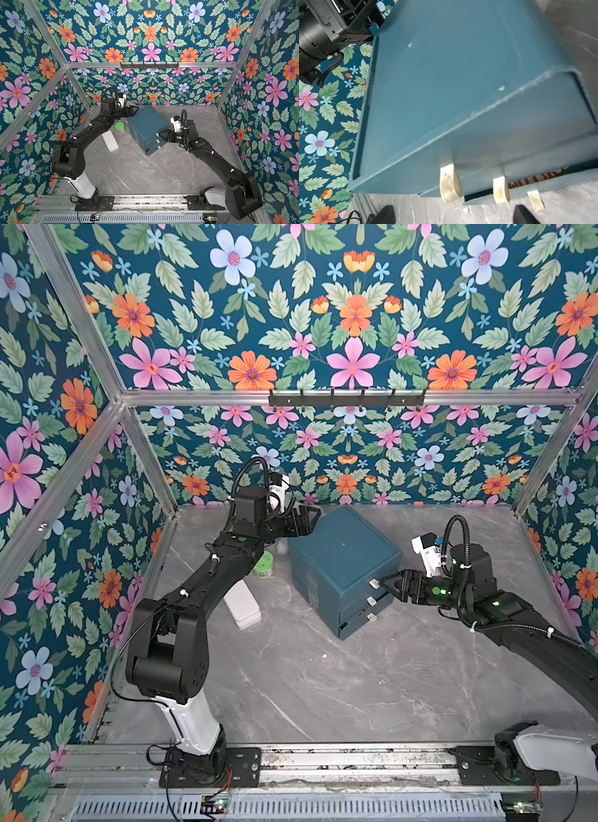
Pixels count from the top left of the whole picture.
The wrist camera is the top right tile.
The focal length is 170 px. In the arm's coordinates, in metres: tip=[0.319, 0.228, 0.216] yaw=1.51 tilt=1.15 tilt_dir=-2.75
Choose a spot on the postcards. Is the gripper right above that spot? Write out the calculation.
Postcards: at (540, 177)
Where the gripper would land: (557, 219)
Gap right in the picture ≈ 0.017 m (as if seen from straight overhead; perspective puts the point's pixel left of the landing spot)
Gap up in the picture ≈ 0.034 m
Picture right, in the arm's axes = (cos(yaw), sin(yaw)) = (cos(1.51), sin(1.51)) = (0.061, 0.998)
Picture up, in the arm's axes = (-sin(yaw), cos(yaw)) = (-0.998, 0.061)
Move = gap right * picture right + gap up * picture up = 0.017 * (0.061, 0.998) + 0.034 * (-0.998, 0.061) = (-0.033, 0.019) m
Target = tip + move = (0.319, 0.228) + (-0.033, 0.019) = (0.286, 0.247) m
Distance to move = sqrt((-0.033)^2 + 0.019^2) = 0.038 m
Lined up (within 0.02 m)? 0.038 >= 0.02, so no
